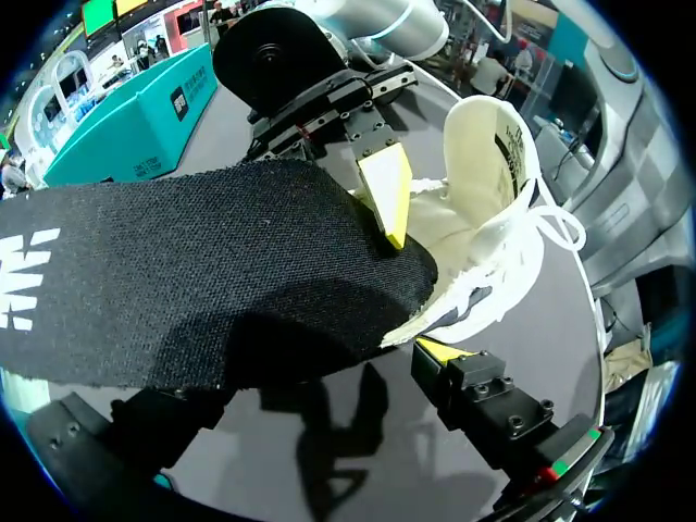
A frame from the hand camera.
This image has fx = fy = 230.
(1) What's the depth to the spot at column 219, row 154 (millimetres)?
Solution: Estimated at 272 mm.
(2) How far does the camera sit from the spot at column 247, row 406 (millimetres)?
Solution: It's 150 mm away.
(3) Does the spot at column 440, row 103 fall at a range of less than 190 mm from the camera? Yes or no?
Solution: no
